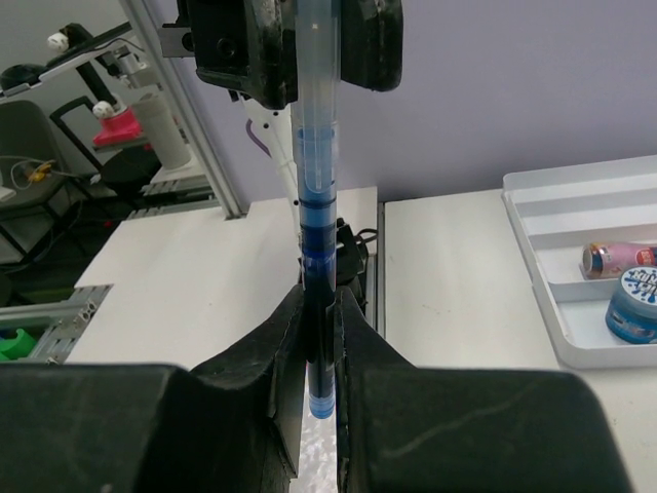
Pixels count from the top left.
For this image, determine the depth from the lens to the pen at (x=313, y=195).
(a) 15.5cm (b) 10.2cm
b
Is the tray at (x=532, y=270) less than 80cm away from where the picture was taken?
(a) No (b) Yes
b
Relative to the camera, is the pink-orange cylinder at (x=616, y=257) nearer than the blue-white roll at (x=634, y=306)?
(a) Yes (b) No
b
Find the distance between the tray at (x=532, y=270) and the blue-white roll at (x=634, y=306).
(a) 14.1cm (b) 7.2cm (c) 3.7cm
a
